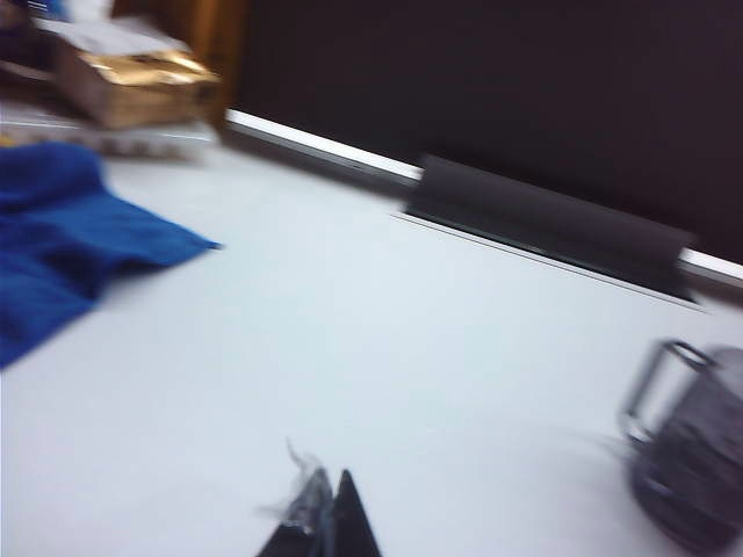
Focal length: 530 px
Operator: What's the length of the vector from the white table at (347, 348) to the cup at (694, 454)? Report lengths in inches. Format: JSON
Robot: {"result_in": 8.9}
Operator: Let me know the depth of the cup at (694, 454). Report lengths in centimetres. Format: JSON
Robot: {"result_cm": 29.3}
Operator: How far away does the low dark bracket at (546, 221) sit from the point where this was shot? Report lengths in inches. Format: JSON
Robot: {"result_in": 27.5}
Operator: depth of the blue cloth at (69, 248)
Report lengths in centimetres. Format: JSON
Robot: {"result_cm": 36.8}
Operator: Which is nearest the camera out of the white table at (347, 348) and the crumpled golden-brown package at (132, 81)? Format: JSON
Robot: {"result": "white table"}
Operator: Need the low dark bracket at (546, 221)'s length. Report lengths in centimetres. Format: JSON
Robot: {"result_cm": 35.9}
